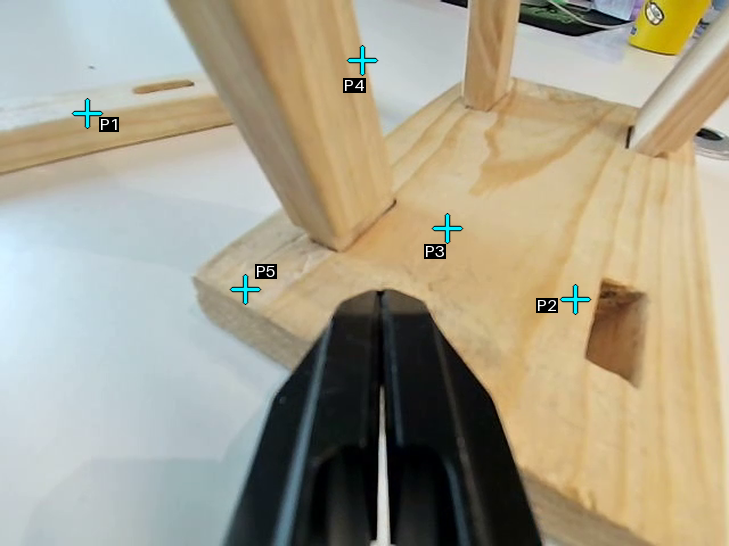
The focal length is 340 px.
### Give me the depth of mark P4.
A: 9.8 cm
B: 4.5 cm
A

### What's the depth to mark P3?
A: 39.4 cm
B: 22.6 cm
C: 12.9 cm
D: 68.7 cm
C

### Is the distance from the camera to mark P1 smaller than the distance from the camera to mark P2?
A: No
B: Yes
A

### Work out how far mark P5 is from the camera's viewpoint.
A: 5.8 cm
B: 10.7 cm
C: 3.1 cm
B

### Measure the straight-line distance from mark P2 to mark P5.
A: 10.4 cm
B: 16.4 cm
A

